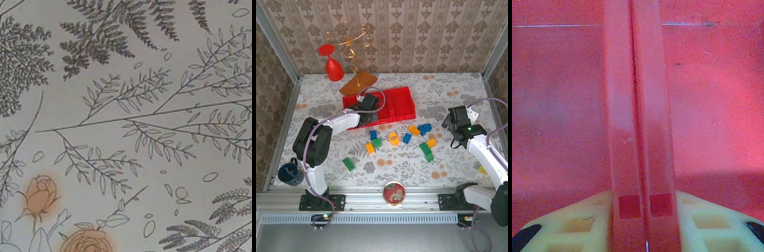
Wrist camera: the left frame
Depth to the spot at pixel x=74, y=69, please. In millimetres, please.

about 253 mm

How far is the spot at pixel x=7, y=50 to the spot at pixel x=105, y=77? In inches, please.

about 2.4 in

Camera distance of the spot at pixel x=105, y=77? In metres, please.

about 0.248 m

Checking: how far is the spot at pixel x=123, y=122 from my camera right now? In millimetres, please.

about 241 mm

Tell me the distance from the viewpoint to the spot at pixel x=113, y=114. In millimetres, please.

about 243 mm

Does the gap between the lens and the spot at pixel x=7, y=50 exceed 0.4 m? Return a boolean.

false

